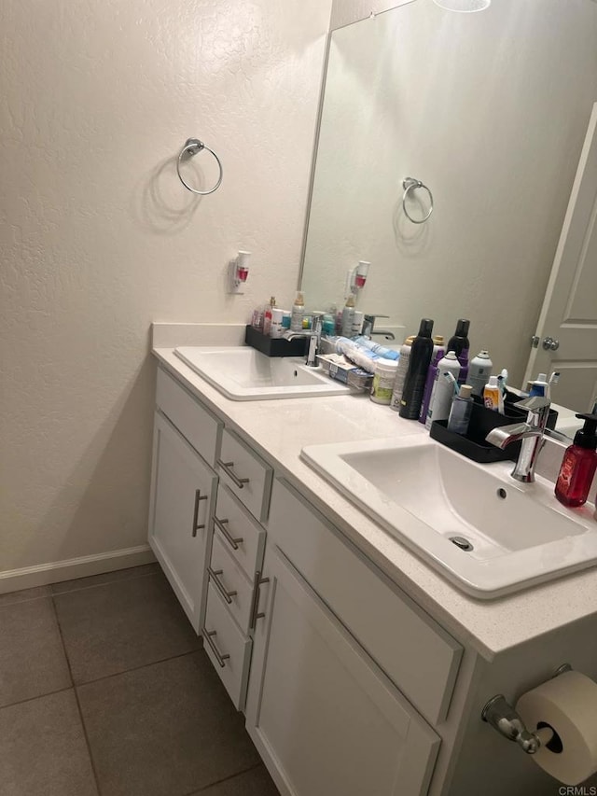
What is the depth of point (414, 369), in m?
1.527
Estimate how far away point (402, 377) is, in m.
1.598
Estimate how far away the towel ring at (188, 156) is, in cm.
179.8
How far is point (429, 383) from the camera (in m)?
1.531
